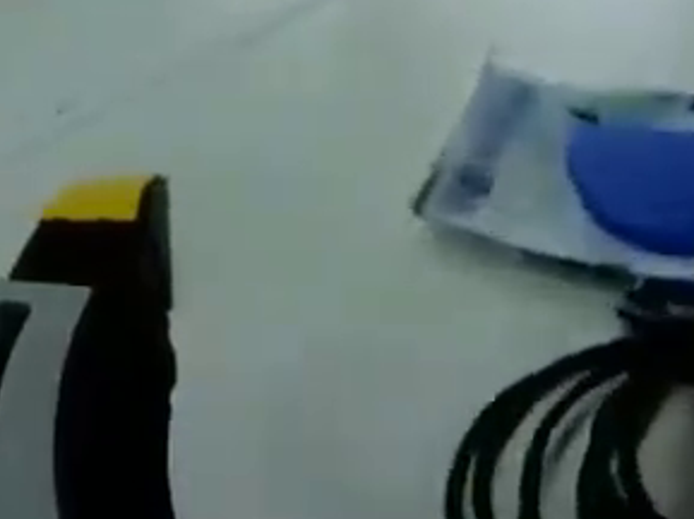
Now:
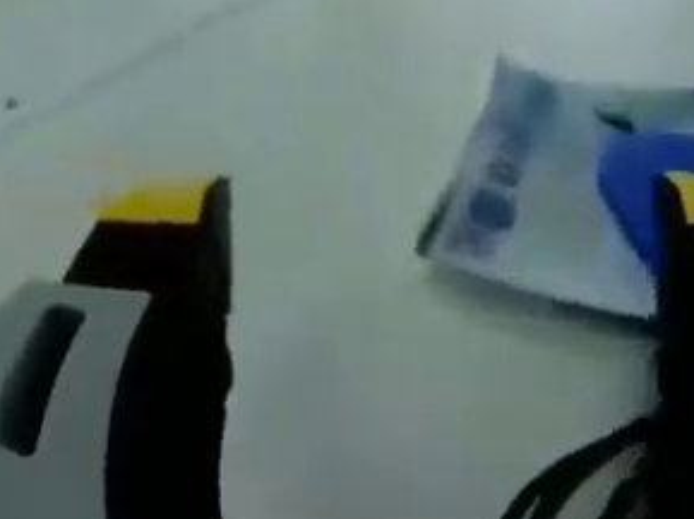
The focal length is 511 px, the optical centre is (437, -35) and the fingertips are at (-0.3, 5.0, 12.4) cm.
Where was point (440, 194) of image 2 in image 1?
[431, 169]
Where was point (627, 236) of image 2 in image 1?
[587, 205]
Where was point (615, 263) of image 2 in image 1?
[577, 225]
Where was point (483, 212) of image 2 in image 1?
[468, 181]
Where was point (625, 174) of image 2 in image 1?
[593, 157]
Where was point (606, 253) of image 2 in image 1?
[569, 217]
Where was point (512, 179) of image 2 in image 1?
[492, 157]
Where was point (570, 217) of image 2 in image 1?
[540, 189]
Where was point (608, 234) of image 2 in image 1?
[571, 203]
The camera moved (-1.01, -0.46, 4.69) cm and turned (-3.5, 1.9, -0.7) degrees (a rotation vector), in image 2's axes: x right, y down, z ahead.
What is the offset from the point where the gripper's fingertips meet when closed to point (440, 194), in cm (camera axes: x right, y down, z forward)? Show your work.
In image 1: (431, 169)
Lens distortion: noticeable, but triangulation still works here
Corrected for the turn = (431, 169) rotated by (3.5, -1.9, 0.7) degrees = (412, 134)
Shift in y = 134 - 194 = -60 px
Pixels from centre = 134 - (-35) = 169 px
Depth = (focal length × move down - pixels from centre × move ahead) / shift = (511 × (-0.46) - 169 × 4.69) / (-60) = (-235.06 - 792.61) / (-60) = -1027.67 / (-60) = 17.1 cm
Right of the camera ≈ 0.1 cm
Down from the camera ≈ 8.3 cm
Offset = (right, down, depth) - fingertips = (0.1, 8.3, 17.1) - (-0.3, 5.0, 12.4) = (0.4, 3.3, 4.7) cm
Between the fingers? no
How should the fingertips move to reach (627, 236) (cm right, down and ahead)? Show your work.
In image 1: (587, 205)
Lens distortion: too large to triangulate
Depth by eye ≈ 14.6 cm
Right of the camera ≈ 6.4 cm
Down from the camera ≈ 9.1 cm
Offset = (right, down, depth) - fingertips = (6.4, 9.1, 14.6) - (-0.3, 5.0, 12.4) = (6.7, 4.1, 2.2) cm
Between the fingers? no
